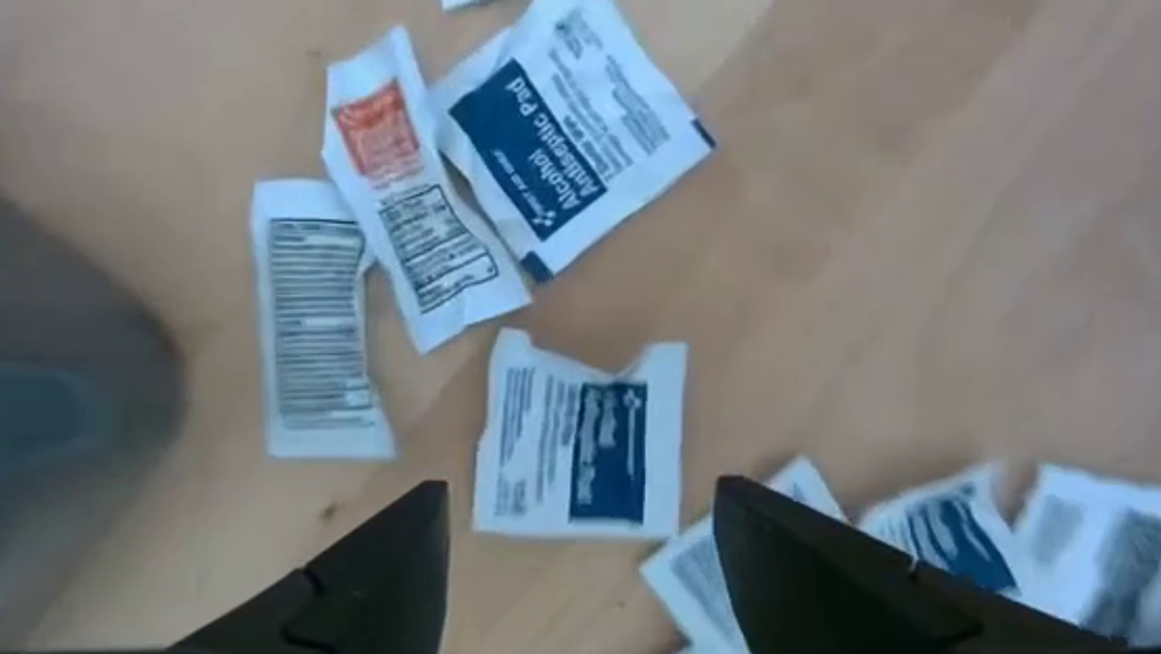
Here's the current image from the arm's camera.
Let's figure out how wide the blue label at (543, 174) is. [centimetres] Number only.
1.8
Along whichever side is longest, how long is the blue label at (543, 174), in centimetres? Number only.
3.3
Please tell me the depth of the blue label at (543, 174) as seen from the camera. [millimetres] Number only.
148
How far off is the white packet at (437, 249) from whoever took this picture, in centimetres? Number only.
14.9
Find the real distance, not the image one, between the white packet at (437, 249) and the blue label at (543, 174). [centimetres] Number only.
2.9
